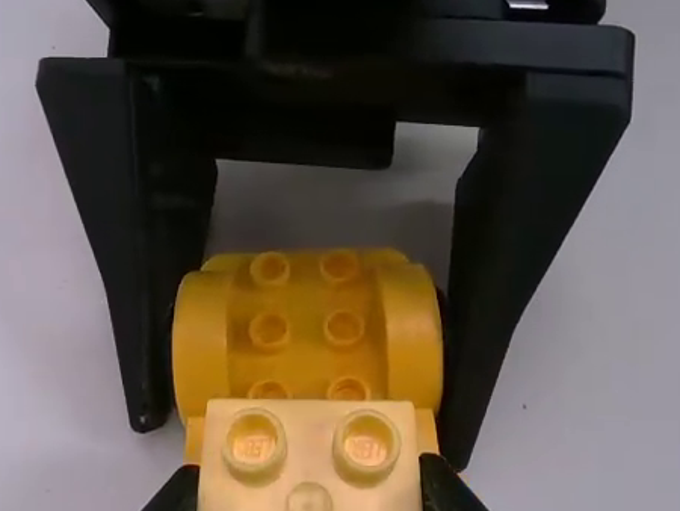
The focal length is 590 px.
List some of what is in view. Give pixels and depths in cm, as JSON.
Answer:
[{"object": "pale yellow block", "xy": [310, 505], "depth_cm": 8.2}]

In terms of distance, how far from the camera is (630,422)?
0.470 ft

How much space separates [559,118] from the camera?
0.105 meters

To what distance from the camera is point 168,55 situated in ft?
0.374

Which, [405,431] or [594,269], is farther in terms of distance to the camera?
[594,269]

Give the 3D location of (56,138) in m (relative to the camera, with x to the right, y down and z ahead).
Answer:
(-0.054, -0.022, 0.111)

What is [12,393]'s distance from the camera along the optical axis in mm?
142

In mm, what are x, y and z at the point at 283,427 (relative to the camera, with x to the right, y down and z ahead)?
(-9, 26, 89)

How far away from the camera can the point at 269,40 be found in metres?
0.108

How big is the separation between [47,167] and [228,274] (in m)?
0.101

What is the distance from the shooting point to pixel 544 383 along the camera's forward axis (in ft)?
0.487

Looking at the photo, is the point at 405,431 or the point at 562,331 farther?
the point at 562,331

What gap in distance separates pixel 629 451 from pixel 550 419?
0.061ft

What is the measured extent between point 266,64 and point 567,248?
0.106 meters

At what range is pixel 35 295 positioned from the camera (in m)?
0.159

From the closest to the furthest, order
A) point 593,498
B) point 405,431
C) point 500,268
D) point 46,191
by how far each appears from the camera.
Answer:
1. point 405,431
2. point 500,268
3. point 593,498
4. point 46,191

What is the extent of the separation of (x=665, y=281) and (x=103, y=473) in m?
0.155

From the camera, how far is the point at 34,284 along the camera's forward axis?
16.1 cm
